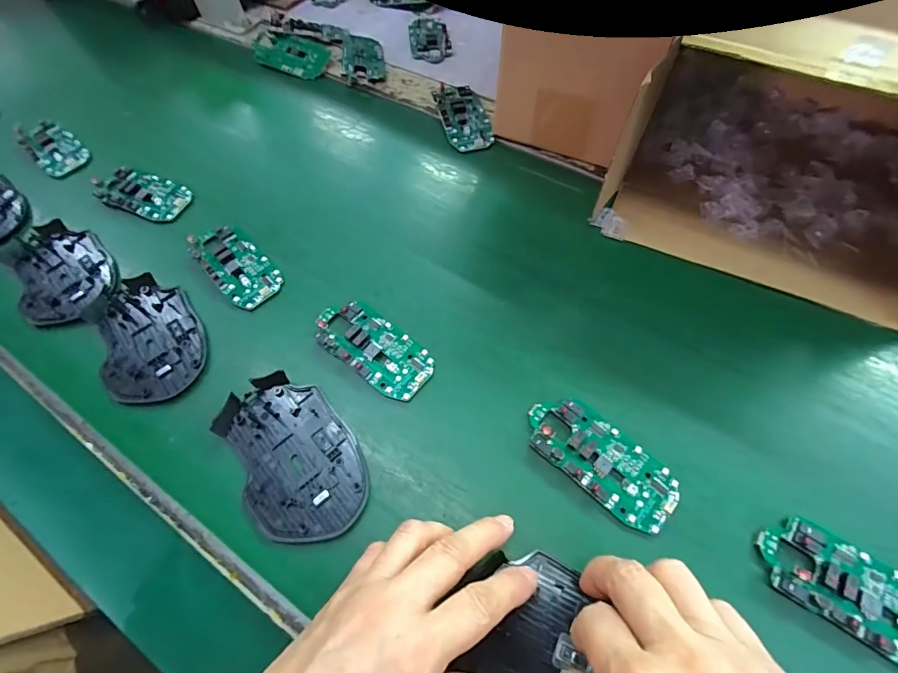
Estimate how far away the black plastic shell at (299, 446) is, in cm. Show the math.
Edge pixels: (258, 377), (332, 539)
Actual size ~ 11.7 cm
Apparent size = sqrt((332 - 258)**2 + (539 - 377)**2) = 178 px
Focal length ~ 430 px
Distance = focal length * actual size / apparent size = 430 * 11.7 / 178 = 28.3 cm
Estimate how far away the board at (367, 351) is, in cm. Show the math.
Edge pixels: (324, 310), (424, 385)
Actual size ~ 9.2 cm
Apparent size = sqrt((424 - 324)**2 + (385 - 310)**2) = 125 px
Distance = focal length * actual size / apparent size = 430 * 9.2 / 125 = 31.6 cm
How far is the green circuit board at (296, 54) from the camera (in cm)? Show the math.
Edge pixels: (253, 42), (327, 66)
Actual size ~ 8.9 cm
Apparent size = sqrt((327 - 253)**2 + (66 - 42)**2) = 78 px
Distance = focal length * actual size / apparent size = 430 * 8.9 / 78 = 49.1 cm
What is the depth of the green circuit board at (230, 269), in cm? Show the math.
Edge pixels: (190, 236), (255, 309)
Actual size ~ 8.3 cm
Apparent size = sqrt((255 - 190)**2 + (309 - 236)**2) = 98 px
Distance = focal length * actual size / apparent size = 430 * 8.3 / 98 = 36.4 cm
